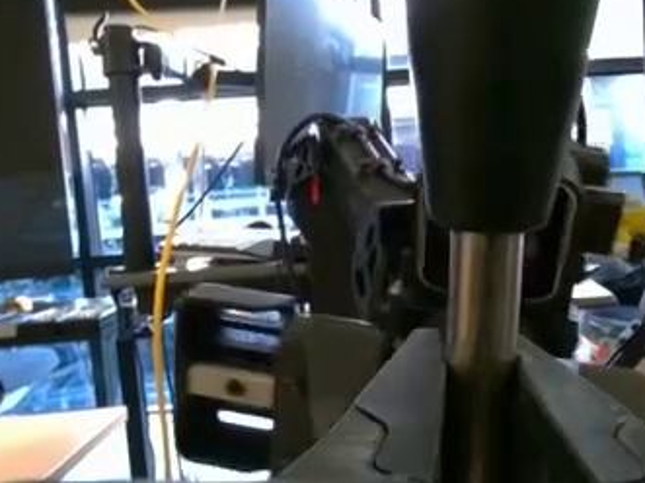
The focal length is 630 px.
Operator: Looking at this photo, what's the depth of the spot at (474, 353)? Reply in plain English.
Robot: It's about 0.09m away.
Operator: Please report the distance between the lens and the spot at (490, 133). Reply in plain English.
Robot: It's about 0.07m away.
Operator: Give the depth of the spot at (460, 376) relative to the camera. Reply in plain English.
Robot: 0.09m.
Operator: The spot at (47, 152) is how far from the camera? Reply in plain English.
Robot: About 3.25m from the camera.
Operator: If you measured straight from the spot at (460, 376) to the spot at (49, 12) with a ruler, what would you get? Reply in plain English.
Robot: They're about 3.54m apart.
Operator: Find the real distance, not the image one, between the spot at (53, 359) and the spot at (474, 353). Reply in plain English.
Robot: approx 3.22m
